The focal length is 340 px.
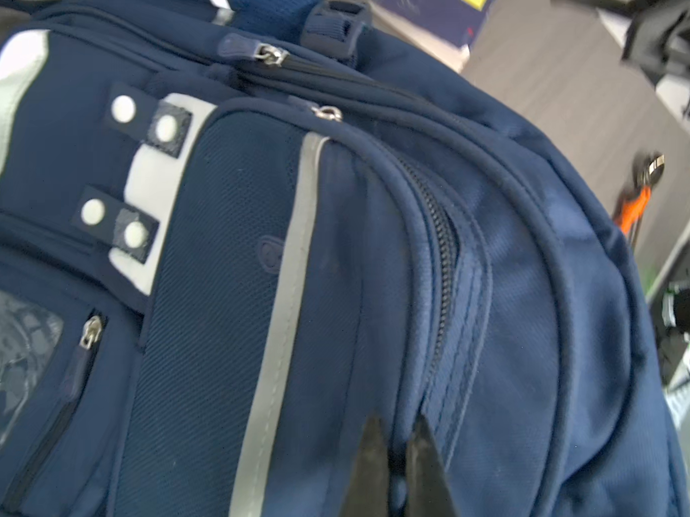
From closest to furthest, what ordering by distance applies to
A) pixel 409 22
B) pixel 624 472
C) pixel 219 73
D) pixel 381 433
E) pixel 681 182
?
1. pixel 381 433
2. pixel 624 472
3. pixel 219 73
4. pixel 409 22
5. pixel 681 182

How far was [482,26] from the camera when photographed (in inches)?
16.08

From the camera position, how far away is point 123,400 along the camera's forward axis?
0.192m

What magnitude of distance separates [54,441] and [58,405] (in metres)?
0.017

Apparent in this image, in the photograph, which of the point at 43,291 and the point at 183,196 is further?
the point at 43,291

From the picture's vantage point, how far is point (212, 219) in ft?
0.471

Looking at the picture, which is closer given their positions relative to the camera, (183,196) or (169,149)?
(183,196)

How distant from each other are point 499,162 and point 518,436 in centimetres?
8.5

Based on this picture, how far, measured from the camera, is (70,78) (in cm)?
23.6

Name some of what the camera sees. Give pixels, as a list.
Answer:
- student bag (233,272)

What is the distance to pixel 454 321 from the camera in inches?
3.36

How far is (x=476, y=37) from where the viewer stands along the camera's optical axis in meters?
0.404

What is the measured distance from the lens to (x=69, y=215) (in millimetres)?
217

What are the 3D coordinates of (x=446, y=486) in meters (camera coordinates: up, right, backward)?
(-0.043, 0.021, -0.067)

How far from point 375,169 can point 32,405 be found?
8.58 inches

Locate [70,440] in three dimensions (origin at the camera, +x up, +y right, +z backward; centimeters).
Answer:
(-8.6, -13.6, -19.3)

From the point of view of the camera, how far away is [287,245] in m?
0.119

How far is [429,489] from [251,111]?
13.3 cm
